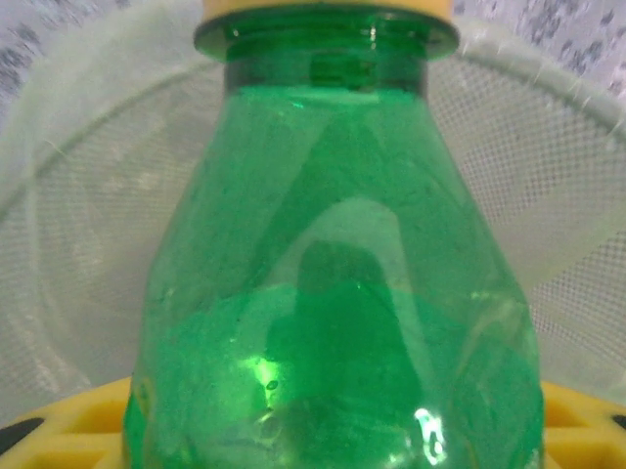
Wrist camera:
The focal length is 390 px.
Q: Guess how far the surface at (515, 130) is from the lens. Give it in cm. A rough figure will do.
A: 15 centimetres
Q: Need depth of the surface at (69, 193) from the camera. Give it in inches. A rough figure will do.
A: 6 inches
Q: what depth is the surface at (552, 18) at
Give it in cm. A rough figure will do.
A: 32 centimetres
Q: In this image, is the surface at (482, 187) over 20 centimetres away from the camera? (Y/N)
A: N
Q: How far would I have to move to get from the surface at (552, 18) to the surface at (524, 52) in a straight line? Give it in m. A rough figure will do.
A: 0.24 metres
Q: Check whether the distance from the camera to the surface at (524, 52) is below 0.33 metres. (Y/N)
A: Y
